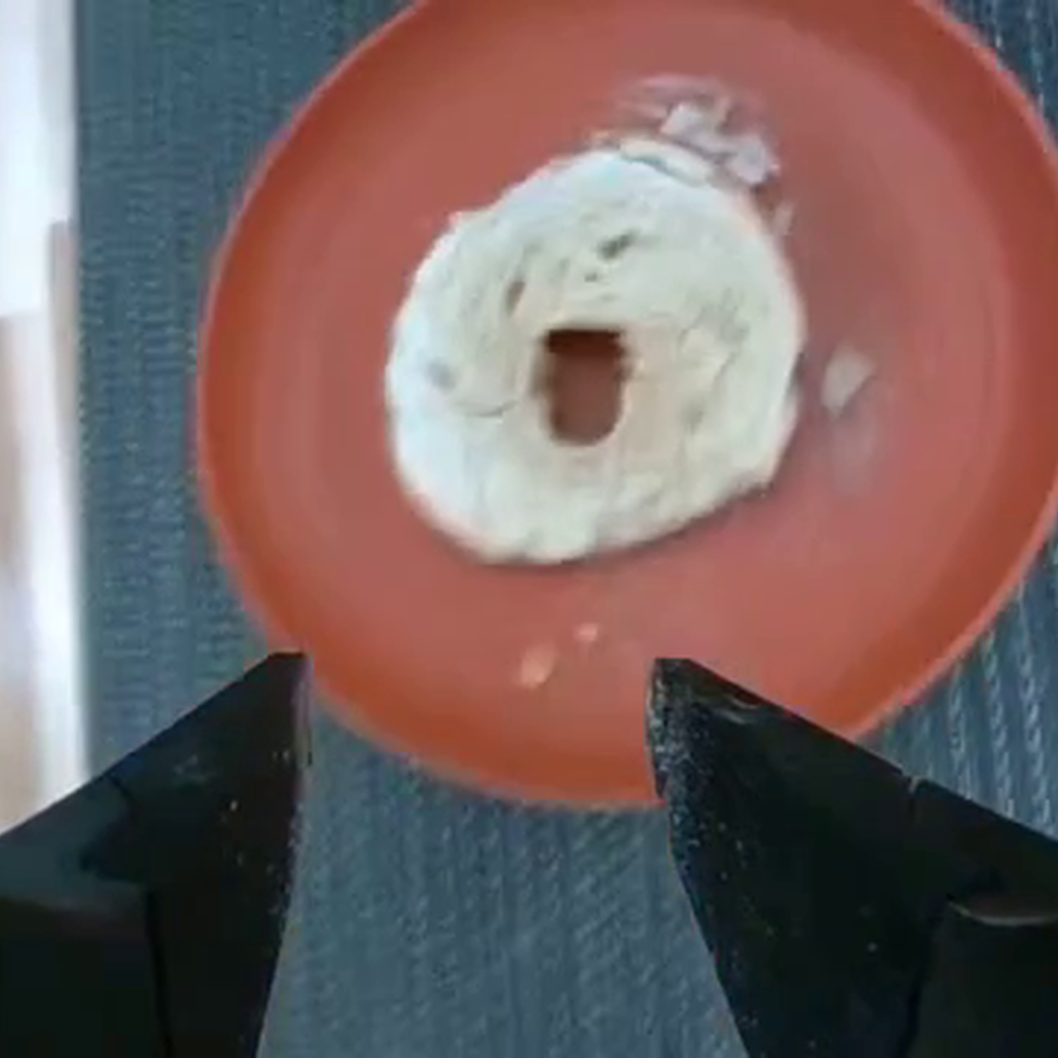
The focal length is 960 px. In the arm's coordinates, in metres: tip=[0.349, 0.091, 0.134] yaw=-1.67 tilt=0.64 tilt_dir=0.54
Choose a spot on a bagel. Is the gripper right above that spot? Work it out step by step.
Bagel: pixel (592, 354)
Going straight down, the gripper lands at: (667, 684)
Gap right in the image ≈ -0.011 m
Gap up in the image ≈ 0.077 m
Image right, in the arm's axes = (cos(yaw), sin(yaw)) = (cos(-1.67), sin(-1.67)) = (-0.099, -0.995)
Image up, in the arm's axes = (-sin(yaw), cos(yaw)) = (0.995, -0.099)
Move = gap right * image right + gap up * image up = -0.011 * (-0.099, -0.995) + 0.077 * (0.995, -0.099) = (0.078, 0.003) m
New position = tip + move = (0.349, 0.091) + (0.078, 0.003) = (0.427, 0.094) m
Length of the move = sqrt(0.078^2 + 0.003^2) = 0.078 m
Lined up (within 0.02 m)? 0.078 >= 0.02, so no
